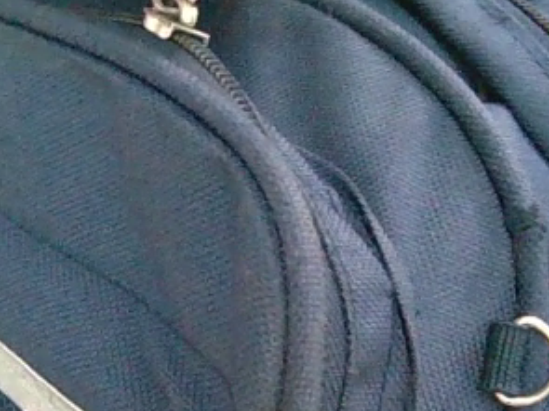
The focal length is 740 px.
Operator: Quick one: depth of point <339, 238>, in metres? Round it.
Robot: 0.11 m
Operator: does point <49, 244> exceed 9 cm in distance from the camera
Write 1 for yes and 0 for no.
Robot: 1
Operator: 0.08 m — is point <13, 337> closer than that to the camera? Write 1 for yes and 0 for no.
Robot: 0
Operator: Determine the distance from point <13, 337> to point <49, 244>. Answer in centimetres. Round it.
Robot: 2 cm
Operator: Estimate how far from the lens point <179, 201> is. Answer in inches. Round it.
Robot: 4 in
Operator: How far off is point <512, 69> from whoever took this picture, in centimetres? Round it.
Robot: 15 cm
